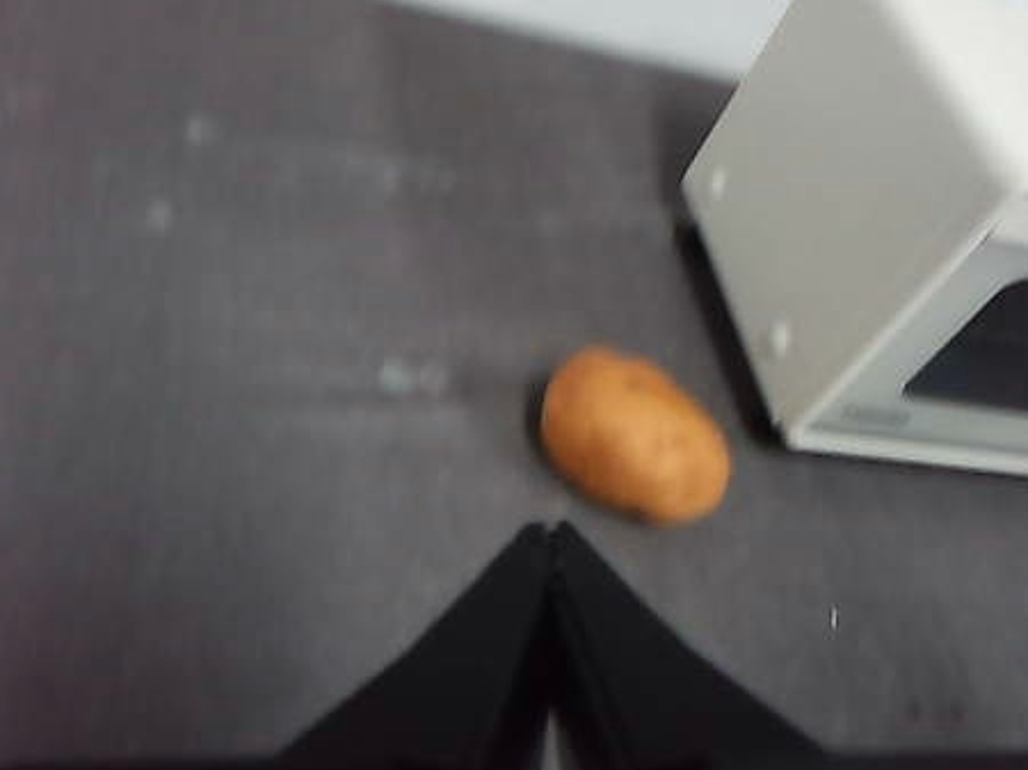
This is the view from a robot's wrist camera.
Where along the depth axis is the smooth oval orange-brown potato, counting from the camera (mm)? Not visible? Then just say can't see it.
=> 453 millimeters
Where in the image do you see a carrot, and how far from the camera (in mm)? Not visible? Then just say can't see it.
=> can't see it
